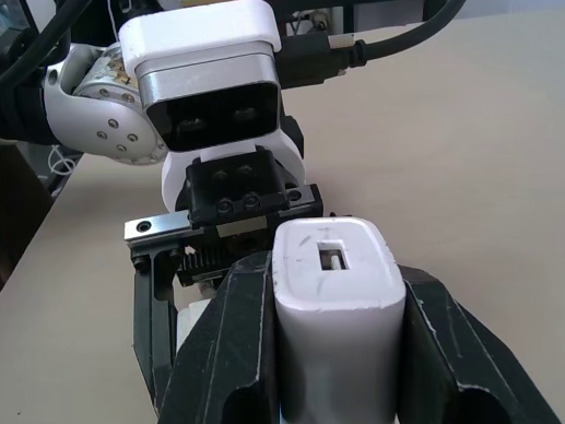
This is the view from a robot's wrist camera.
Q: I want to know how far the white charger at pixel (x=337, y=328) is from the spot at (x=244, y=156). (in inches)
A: The distance is about 4.8 inches.
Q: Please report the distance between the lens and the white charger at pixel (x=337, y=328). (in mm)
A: Roughly 69 millimetres from the viewpoint.
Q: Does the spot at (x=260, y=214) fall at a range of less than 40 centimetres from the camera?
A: yes
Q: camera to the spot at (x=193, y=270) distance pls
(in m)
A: Roughly 0.176 metres from the viewpoint.
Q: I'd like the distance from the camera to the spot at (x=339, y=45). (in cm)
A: 15.7 centimetres, roughly.
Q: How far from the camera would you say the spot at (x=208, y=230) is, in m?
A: The depth is 0.165 metres.
